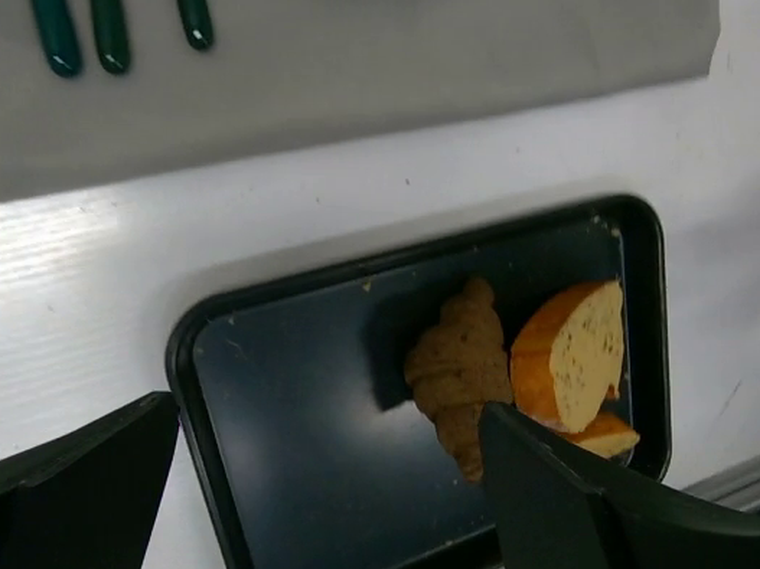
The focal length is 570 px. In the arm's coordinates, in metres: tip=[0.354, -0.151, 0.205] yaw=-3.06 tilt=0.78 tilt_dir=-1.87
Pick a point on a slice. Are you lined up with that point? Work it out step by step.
Slice: at (567, 353)
Going straight down, the gripper lands at: (225, 321)
Offset right in the image ≈ 0.198 m
Offset up in the image ≈ -0.020 m
Image right, in the arm's axes = (cos(yaw), sin(yaw)) = (cos(-3.06), sin(-3.06)) = (-0.997, -0.082)
Image up, in the arm's axes = (-sin(yaw), cos(yaw)) = (0.082, -0.997)
Move = offset right × image right + offset up × image up = 0.198 × (-0.997, -0.082) + (-0.020) × (0.082, -0.997) = (-0.199, 0.004) m
New position = tip + move = (0.354, -0.151) + (-0.199, 0.004) = (0.155, -0.147) m
Length of the move = √((-0.199)² + 0.004²) = 0.199 m
Lined up (within 0.02 m)? 0.199 ≥ 0.02, so no
